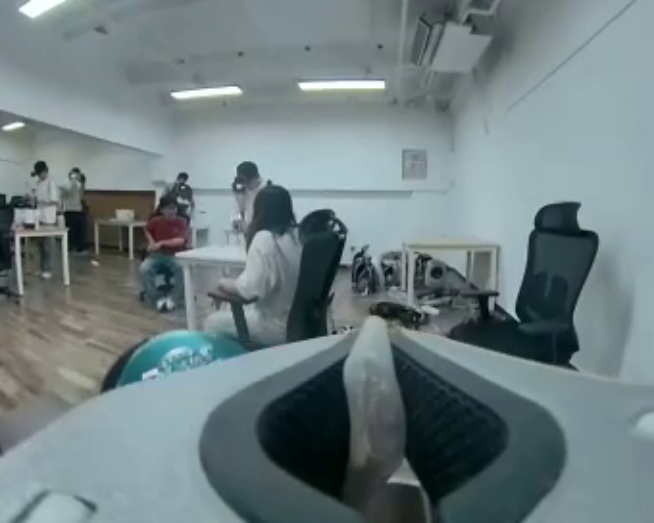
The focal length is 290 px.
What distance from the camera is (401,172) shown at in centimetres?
466.2

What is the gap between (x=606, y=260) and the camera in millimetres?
1185

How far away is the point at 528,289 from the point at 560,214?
49.3 centimetres

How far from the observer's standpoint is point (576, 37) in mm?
1002

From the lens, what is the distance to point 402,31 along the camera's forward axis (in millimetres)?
2456

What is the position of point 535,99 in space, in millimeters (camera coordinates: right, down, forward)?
(1632, -1227, 1666)

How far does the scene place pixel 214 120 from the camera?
4969 mm

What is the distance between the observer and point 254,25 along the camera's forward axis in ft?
9.718

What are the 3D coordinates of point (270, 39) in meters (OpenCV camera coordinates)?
(-0.900, -2.960, 3.254)

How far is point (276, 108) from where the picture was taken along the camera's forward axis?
475.3 centimetres

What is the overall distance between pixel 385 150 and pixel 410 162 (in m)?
0.483

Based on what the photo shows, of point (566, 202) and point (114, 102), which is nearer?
point (566, 202)

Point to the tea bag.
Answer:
(370,406)

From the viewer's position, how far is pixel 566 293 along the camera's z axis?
1.194 metres

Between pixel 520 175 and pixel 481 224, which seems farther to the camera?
pixel 481 224

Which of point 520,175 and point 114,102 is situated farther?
point 114,102

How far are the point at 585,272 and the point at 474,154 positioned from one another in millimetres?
2794

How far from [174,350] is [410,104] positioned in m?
5.309
